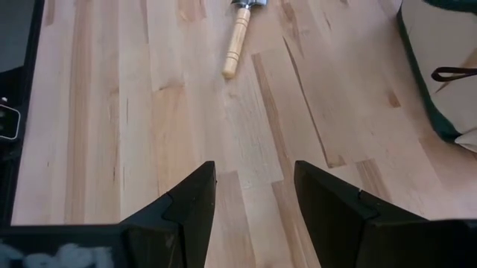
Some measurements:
If a crop mistakenly cut the thin dark strap seen at (464,71) out of the photo, which half was kept, right or left? Format: JSON
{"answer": "left"}
If someone meant to list the wooden-handled trowel seen at (234,48) and the thin dark strap seen at (464,71) from right to left but mistakenly went left to right, which would they name first, the thin dark strap seen at (464,71) or the wooden-handled trowel seen at (234,48)? Format: JSON
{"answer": "the wooden-handled trowel"}
